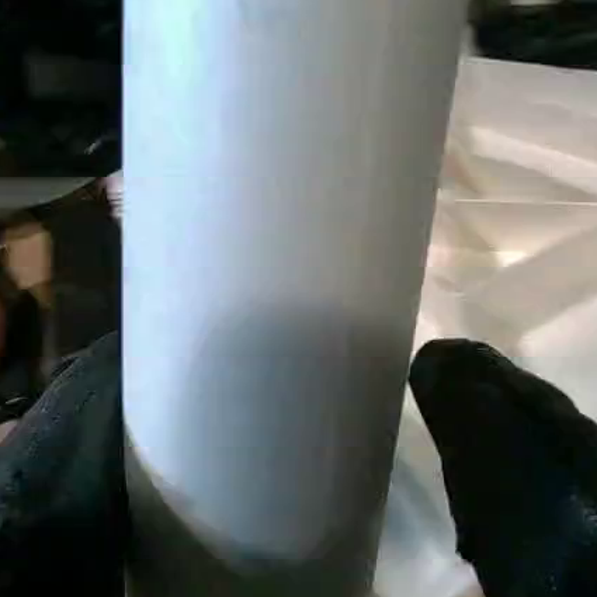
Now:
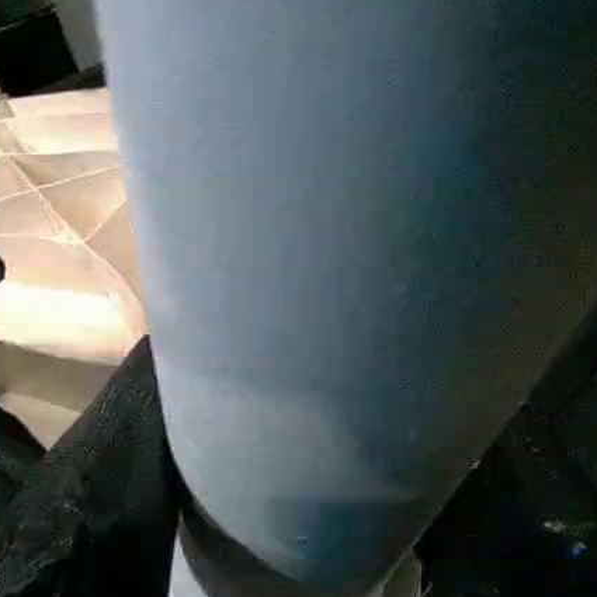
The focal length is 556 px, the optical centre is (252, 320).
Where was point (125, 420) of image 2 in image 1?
on the gripper
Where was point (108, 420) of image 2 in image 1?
on the gripper
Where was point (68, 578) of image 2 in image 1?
on the gripper
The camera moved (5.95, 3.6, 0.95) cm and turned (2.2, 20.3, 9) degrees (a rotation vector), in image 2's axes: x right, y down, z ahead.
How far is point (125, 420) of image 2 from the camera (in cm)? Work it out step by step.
Match in image 1: it moves with the camera, so can't triangulate
Depth ≈ 7.7 cm
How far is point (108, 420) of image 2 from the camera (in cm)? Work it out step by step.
Match in image 1: it moves with the camera, so can't triangulate
Depth ≈ 7.6 cm
